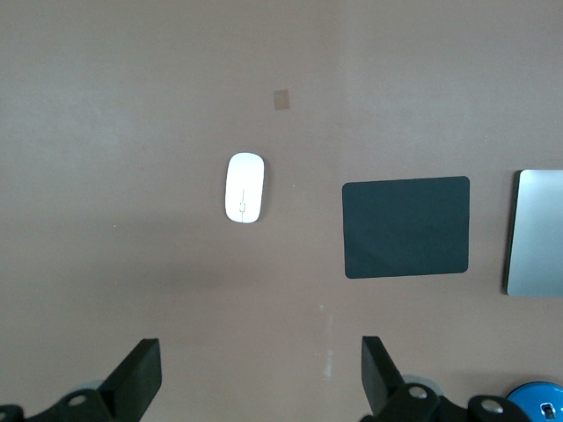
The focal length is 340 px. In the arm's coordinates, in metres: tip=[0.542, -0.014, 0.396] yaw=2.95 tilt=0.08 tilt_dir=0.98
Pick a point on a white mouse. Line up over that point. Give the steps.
White mouse: pixel (244, 173)
Where the gripper would land: (285, 213)
Error right in the picture ≈ -0.063 m
Error up in the picture ≈ 0.067 m
Picture right, in the arm's axes = (cos(yaw), sin(yaw)) = (cos(2.95), sin(2.95)) = (-0.982, 0.190)
Picture up, in the arm's axes = (-sin(yaw), cos(yaw)) = (-0.190, -0.982)
Move = error right × picture right + error up × picture up = -0.063 × (-0.982, 0.190) + 0.067 × (-0.190, -0.982) = (0.049, -0.078) m
New position = tip + move = (0.542, -0.014) + (0.049, -0.078) = (0.591, -0.092) m
Distance to move = √(0.049² + (-0.078)²) = 0.092 m
Lined up already (within 0.02 m)? 0.092 ≥ 0.02, so no
